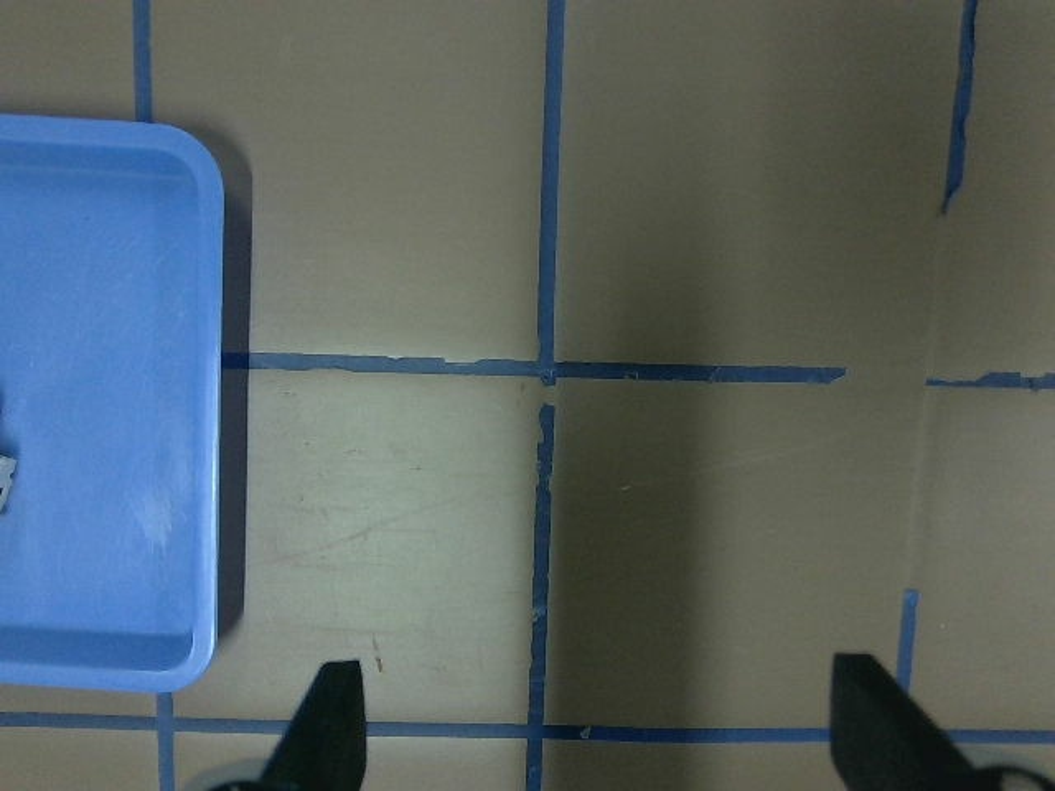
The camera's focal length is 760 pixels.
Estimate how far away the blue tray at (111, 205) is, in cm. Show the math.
Physical span ~ 33.2 cm
Edge pixels: (111, 122), (111, 688)
Span in pixels = 688 - 122 = 566 px
Depth = focal length * physical span / span in pixels = 760 * 33.2 / 566 = 44.6 cm
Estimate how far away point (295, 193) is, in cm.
45.2
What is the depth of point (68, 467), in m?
0.47
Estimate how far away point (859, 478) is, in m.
0.48
